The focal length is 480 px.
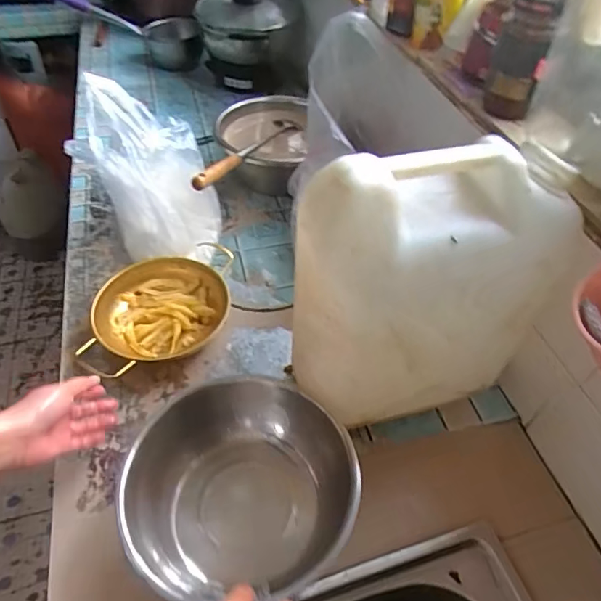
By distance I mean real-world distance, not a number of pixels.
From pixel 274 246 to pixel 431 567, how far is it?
0.530m

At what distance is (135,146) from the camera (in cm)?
68.8

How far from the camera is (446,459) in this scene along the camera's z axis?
59.8cm

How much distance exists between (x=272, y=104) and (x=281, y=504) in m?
0.780

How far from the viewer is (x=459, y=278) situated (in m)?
0.414

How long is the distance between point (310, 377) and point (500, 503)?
10.65 inches

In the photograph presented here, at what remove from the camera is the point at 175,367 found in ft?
2.203

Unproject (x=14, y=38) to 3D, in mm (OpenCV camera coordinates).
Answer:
(-920, -846, 1561)

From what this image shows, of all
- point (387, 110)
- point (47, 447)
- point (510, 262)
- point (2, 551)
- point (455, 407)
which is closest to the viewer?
point (510, 262)

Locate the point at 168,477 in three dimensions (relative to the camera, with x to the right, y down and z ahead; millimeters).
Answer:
(-139, 187, 509)

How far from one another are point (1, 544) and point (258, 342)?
100.7 cm

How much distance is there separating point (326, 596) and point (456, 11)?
2.481 feet

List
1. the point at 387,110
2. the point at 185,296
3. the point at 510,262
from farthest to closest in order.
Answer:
1. the point at 387,110
2. the point at 185,296
3. the point at 510,262

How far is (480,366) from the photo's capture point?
1.748 feet

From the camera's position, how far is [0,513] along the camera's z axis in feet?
4.115

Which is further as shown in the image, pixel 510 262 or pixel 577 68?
pixel 577 68

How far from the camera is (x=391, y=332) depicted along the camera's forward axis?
431 millimetres

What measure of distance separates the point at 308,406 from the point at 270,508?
12.8 cm

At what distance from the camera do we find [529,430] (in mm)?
616

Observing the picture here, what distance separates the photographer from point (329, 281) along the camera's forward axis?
0.407 metres

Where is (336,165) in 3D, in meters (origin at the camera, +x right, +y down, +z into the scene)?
(0.030, -0.112, 0.402)

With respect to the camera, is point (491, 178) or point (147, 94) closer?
point (491, 178)

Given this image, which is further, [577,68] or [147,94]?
[147,94]
